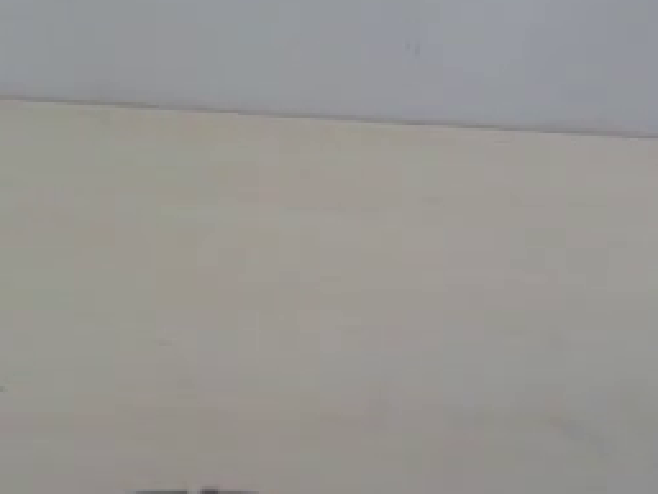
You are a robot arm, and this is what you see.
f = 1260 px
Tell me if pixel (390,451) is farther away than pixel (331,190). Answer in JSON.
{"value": false}
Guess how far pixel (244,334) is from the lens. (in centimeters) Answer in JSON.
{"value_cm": 51.0}
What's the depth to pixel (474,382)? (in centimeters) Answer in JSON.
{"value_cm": 50.7}
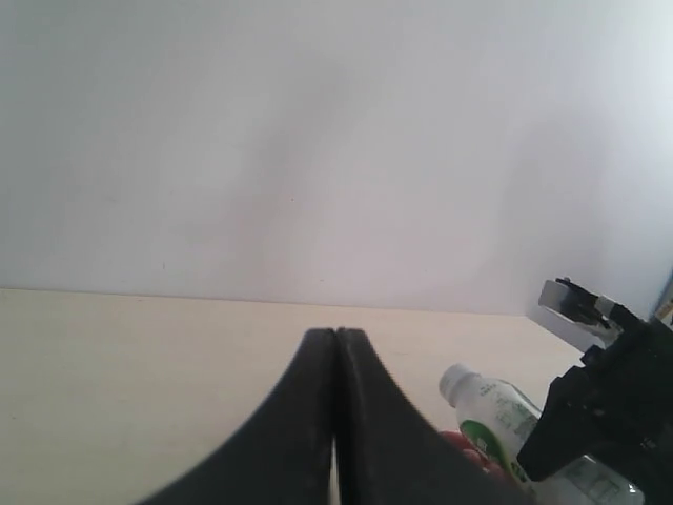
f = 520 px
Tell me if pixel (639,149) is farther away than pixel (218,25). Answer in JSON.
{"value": true}
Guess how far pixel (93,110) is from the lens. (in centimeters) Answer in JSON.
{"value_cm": 59.9}
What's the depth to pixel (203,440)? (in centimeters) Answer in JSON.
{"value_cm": 46.5}
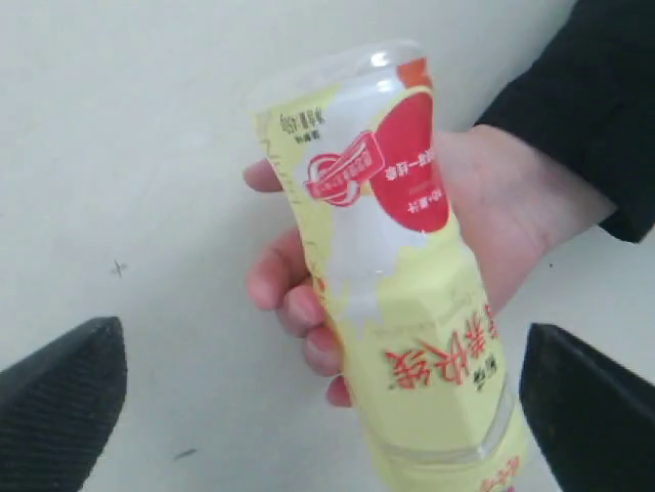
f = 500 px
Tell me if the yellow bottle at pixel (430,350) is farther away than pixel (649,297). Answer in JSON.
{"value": false}
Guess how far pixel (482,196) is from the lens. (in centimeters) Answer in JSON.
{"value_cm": 19.9}
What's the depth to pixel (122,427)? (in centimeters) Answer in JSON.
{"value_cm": 27.6}
